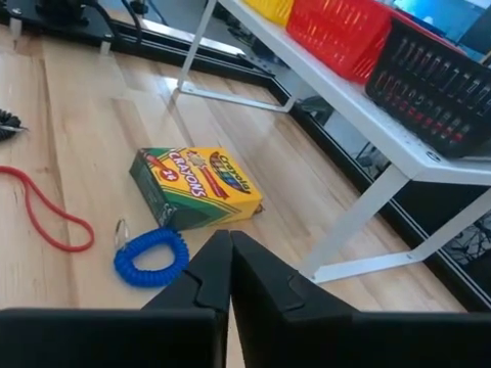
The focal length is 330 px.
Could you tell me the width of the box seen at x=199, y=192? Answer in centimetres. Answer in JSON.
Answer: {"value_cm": 10.4}
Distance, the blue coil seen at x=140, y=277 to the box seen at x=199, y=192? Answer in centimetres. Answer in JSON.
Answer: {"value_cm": 8.6}
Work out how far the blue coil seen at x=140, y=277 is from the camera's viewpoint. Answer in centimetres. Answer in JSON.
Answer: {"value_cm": 21.4}
